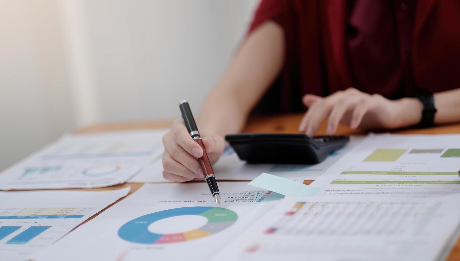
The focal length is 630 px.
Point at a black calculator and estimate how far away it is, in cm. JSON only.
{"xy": [284, 147], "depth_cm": 78.5}
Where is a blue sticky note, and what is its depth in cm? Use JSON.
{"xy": [284, 186], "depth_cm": 70.2}
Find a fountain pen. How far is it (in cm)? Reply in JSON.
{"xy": [204, 156], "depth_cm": 74.9}
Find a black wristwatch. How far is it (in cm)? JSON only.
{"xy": [426, 107], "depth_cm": 91.2}
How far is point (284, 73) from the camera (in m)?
1.20
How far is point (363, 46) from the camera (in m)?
1.05
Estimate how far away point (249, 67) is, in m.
1.10
